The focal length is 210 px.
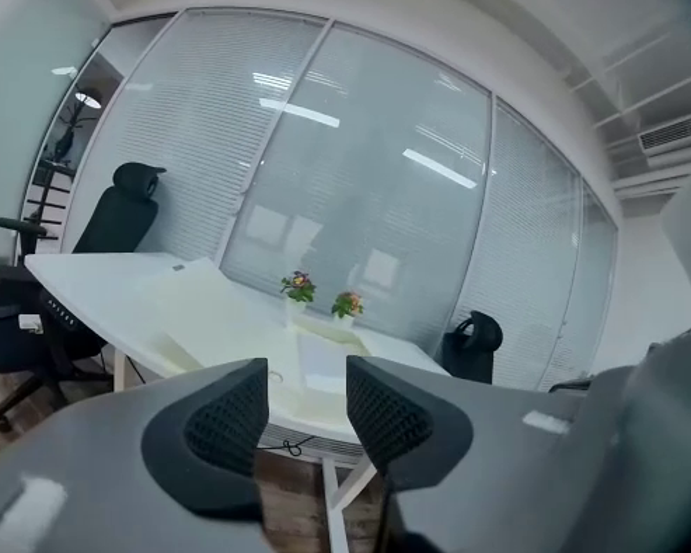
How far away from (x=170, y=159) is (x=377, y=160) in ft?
3.164

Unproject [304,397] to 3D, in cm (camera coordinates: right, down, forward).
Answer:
(-5.2, 17.0, 27.3)

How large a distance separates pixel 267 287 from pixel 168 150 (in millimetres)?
807

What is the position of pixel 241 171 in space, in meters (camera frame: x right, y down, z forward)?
(-0.428, -0.438, 0.746)

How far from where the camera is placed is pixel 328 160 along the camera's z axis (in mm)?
815

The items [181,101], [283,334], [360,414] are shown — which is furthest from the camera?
[181,101]

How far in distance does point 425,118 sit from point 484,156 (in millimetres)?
389

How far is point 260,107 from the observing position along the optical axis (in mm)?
724

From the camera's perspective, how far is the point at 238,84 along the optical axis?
0.686 meters

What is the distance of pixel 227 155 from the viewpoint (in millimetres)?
725

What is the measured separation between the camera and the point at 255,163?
75.2 centimetres

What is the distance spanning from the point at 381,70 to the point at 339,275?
1.079 m

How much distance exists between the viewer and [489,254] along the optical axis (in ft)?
3.255

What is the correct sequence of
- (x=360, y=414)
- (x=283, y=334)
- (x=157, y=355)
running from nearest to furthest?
(x=360, y=414), (x=157, y=355), (x=283, y=334)

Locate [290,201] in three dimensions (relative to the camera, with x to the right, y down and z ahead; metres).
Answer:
(-0.221, -0.308, 0.807)

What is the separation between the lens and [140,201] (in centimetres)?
55.1

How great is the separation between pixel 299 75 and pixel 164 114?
0.715 metres

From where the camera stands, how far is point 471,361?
817 millimetres

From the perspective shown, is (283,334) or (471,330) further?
(471,330)

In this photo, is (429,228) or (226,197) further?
(429,228)

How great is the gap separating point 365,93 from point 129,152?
1.236 meters

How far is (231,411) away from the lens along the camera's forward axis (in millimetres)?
80

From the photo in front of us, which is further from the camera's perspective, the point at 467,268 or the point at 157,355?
the point at 467,268
